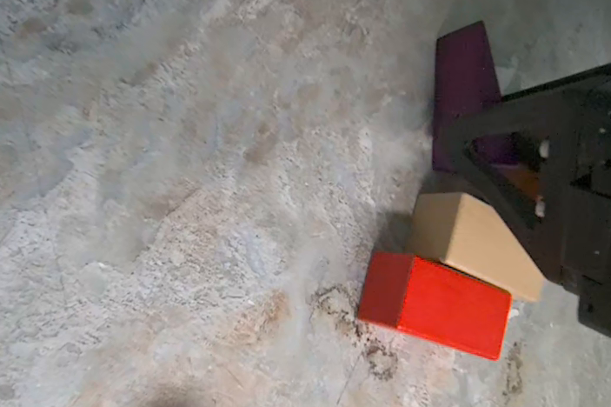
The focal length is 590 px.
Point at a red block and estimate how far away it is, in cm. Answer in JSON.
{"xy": [428, 301], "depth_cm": 24.1}
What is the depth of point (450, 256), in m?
0.242
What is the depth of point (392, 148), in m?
0.262
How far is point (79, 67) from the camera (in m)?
0.199
